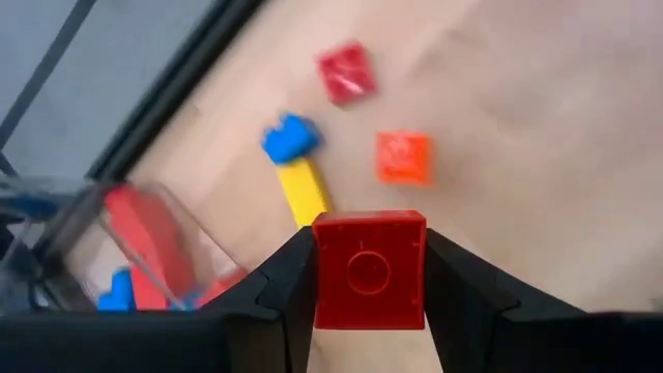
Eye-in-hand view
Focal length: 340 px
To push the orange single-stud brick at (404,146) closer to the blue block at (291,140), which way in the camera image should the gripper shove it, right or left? Left
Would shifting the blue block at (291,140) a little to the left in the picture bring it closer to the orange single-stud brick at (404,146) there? No
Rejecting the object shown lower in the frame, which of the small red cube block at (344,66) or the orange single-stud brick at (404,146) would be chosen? The small red cube block
